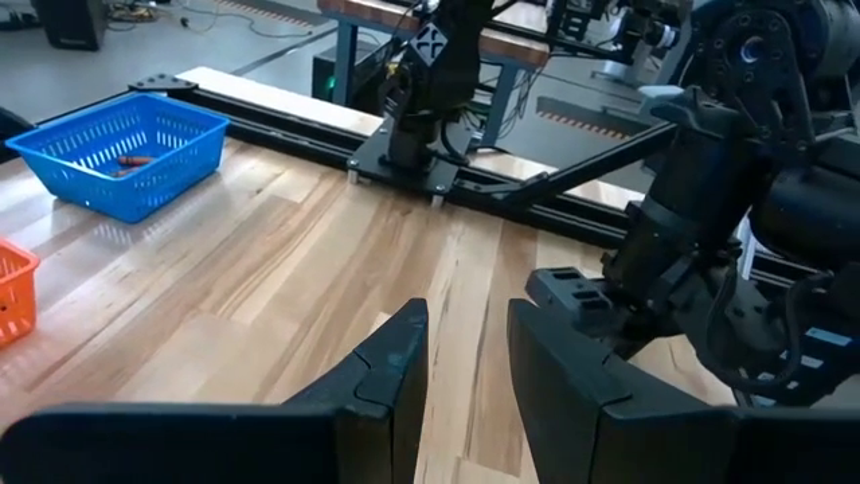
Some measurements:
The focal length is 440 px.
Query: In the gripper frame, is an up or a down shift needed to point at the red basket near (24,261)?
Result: Down.
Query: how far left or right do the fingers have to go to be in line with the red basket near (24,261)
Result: Left: 27.2 centimeters.
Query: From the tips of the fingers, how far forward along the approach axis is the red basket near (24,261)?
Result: 15.8 centimeters.
